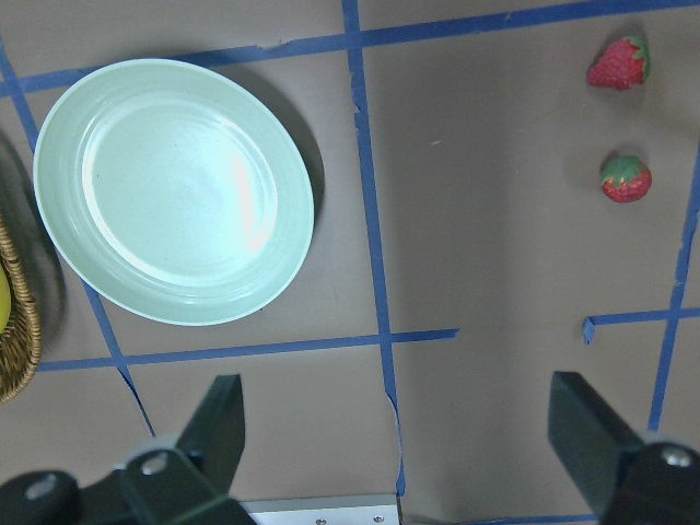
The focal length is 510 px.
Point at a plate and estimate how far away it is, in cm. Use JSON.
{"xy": [173, 188], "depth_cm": 37.3}
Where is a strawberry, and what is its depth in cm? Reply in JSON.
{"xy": [623, 65], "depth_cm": 30.9}
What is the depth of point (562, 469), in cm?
49.6
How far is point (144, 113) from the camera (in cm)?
34.8
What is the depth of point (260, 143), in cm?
35.1
